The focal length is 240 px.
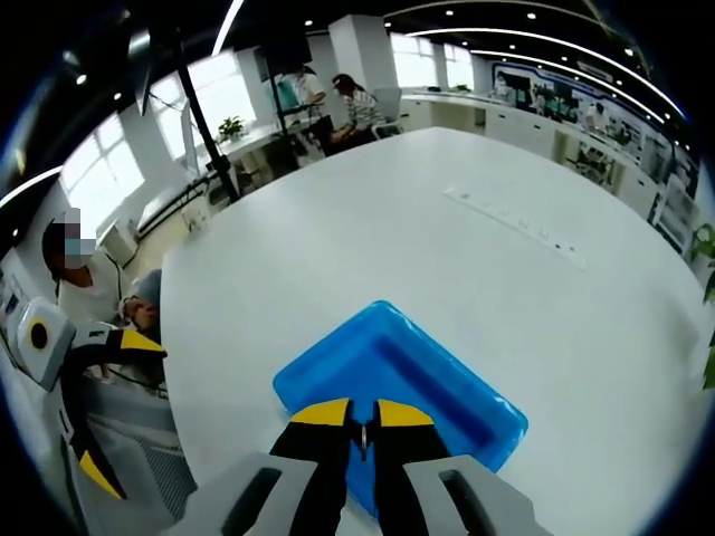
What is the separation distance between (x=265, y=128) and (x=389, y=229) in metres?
2.554

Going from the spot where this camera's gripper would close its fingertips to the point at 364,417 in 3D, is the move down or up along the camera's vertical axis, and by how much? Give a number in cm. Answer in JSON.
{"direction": "down", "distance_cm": 5.3}

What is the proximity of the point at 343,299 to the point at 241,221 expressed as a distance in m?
0.355

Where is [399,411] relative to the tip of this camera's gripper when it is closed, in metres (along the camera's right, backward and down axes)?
(0.013, 0.037, -0.010)

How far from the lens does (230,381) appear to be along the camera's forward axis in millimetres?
228

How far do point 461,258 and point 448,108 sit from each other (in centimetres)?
315.3

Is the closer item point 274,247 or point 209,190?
point 274,247

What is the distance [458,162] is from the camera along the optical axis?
522 millimetres

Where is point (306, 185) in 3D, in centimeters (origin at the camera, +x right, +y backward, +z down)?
(-13.1, -53.4, -25.0)

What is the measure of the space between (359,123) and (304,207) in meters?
1.635

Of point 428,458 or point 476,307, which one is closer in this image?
point 428,458

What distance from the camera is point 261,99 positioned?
8.915ft

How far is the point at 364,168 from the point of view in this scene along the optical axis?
55.6 centimetres

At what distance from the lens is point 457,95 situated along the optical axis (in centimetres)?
293.7

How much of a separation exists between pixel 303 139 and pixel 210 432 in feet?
7.520

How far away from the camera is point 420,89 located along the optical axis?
350.4 cm

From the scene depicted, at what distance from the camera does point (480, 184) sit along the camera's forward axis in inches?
16.86

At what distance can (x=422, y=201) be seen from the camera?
1.325 ft

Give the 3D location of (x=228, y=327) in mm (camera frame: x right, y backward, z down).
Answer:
(-177, -281, 55)

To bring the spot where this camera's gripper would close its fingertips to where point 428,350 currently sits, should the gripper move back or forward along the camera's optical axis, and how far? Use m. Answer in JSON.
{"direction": "forward", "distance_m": 0.051}

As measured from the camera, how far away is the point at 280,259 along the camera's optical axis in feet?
1.161

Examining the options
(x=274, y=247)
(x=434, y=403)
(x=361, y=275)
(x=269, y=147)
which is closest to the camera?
(x=434, y=403)

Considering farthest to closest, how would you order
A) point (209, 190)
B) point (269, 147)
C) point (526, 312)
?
point (269, 147) → point (209, 190) → point (526, 312)

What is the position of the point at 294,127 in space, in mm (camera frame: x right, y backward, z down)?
(-538, -1567, -1314)

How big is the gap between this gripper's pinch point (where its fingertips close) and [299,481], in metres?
0.085

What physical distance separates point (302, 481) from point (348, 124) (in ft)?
7.591

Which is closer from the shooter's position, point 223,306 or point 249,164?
point 223,306
